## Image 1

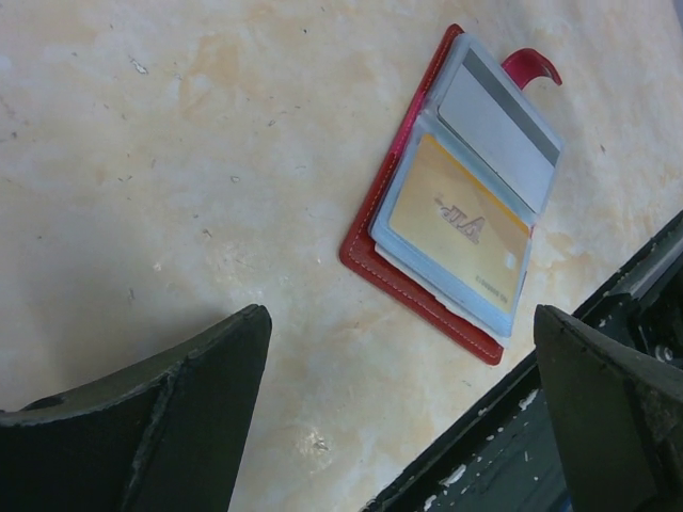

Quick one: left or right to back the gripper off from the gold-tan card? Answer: Left.
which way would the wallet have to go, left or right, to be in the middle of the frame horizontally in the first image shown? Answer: Left.
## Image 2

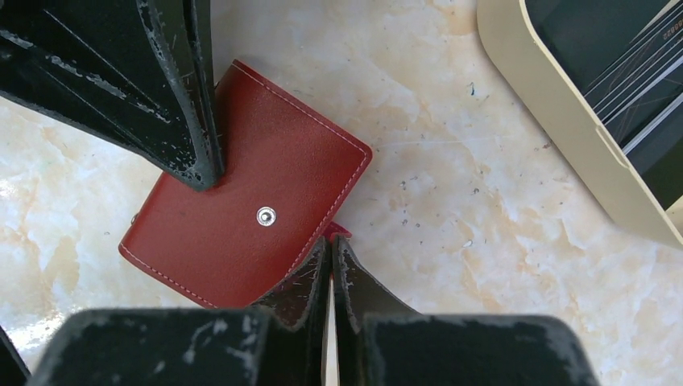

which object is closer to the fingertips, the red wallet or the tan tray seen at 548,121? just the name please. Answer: The red wallet.
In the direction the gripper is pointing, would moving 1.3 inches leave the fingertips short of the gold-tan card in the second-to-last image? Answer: Yes.
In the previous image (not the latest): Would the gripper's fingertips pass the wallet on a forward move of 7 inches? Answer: Yes.
